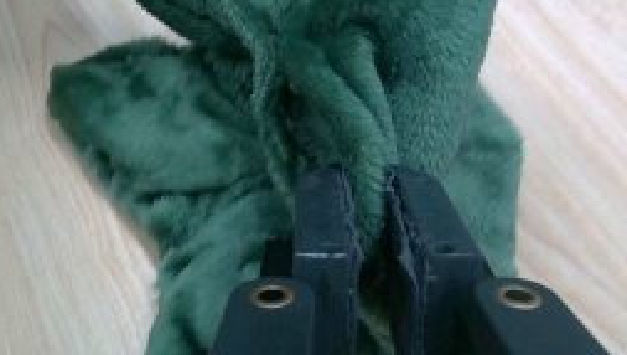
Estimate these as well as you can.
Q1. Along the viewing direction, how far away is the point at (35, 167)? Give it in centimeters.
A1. 19.5

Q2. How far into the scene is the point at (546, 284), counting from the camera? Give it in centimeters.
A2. 19.1

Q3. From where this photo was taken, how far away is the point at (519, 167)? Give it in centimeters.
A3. 18.0

